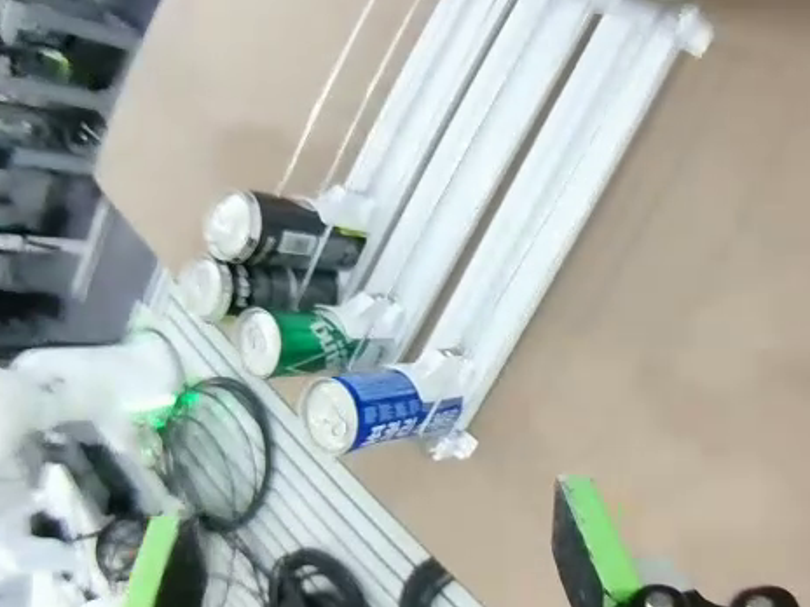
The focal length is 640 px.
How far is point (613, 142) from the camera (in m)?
0.429
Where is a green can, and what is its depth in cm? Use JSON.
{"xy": [276, 342], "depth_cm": 43.4}
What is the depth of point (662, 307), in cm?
42.1
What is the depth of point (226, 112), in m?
0.680
